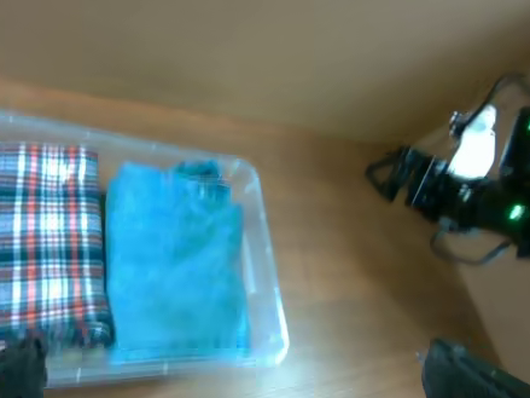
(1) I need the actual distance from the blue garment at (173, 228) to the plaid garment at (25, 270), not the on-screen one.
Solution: It comes to 0.163 m.
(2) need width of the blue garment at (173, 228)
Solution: Maybe 0.159 m.
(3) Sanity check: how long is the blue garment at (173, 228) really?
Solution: Best guess, 0.232 m.
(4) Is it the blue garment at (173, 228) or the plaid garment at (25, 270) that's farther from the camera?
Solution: The blue garment is further.
